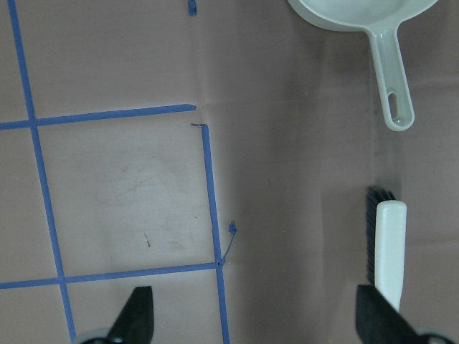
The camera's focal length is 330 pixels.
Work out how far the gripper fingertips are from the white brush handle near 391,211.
Distance from the claw tips to the white brush handle near 391,211 is estimated at 33.7 cm.
